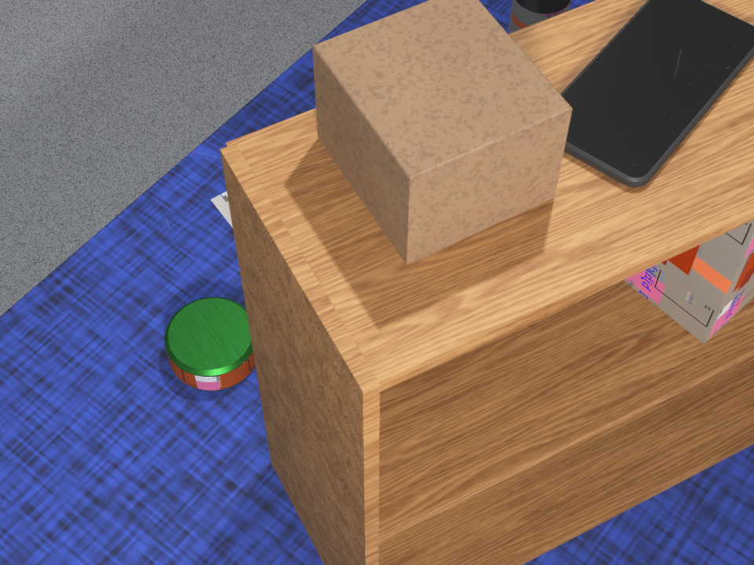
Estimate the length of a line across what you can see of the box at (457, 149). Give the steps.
Physical size ≈ 12.8 cm
Opposite edges: (395, 13), (492, 225)
Size in pixels = √((492 - 395)² + (225 - 13)²) = 233 px
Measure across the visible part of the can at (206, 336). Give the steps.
Physical size ≈ 8.7 cm
Opposite edges: (200, 299), (215, 390)
Size in pixels = √((215 - 200)² + (390 - 299)²) = 92 px
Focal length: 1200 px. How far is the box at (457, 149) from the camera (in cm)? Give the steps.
Depth = focal length · physical size / size in pixels = 1200 · 12.8 / 233 = 65.9 cm
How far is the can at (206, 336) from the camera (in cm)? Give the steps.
Depth = focal length · physical size / size in pixels = 1200 · 8.7 / 92 = 113.5 cm
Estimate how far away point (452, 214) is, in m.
0.64
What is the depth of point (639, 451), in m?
1.05
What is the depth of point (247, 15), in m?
2.63
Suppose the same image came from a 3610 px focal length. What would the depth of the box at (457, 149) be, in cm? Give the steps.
Depth = focal length · physical size / size in pixels = 3610 · 12.8 / 233 = 198.3 cm
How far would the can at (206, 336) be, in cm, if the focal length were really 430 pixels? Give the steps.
Depth = focal length · physical size / size in pixels = 430 · 8.7 / 92 = 40.7 cm
